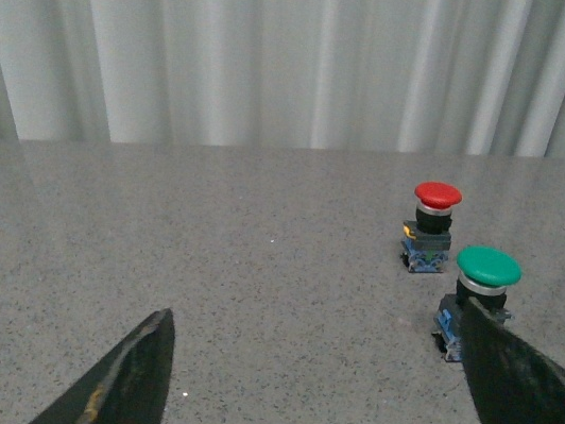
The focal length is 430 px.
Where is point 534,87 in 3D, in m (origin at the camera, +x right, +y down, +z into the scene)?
(0.381, -0.188, 0.655)

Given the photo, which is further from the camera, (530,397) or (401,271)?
(401,271)

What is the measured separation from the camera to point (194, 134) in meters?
0.683

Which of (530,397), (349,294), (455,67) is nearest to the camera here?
(530,397)

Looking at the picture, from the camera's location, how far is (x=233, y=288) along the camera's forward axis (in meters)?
0.353

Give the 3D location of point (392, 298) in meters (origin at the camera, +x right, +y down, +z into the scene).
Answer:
(0.090, 0.071, 0.349)

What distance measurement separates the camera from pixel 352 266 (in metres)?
0.391

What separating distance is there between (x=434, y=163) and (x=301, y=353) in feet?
1.513

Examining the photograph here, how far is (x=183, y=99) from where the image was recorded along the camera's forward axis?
0.661m

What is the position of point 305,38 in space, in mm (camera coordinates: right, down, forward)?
(32, -249, 620)

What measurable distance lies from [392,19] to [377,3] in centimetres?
3.1

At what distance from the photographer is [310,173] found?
59.6cm

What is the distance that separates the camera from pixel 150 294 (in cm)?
34.1

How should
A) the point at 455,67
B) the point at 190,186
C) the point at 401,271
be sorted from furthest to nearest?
1. the point at 455,67
2. the point at 190,186
3. the point at 401,271

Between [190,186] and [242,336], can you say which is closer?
[242,336]

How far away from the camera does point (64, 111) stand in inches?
26.32

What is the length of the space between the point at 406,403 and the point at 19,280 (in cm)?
32.1

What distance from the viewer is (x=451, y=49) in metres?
0.631

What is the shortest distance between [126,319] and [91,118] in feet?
1.564

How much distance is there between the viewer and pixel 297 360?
0.284 m

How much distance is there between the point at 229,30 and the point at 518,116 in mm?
465

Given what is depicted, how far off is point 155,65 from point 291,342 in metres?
0.501
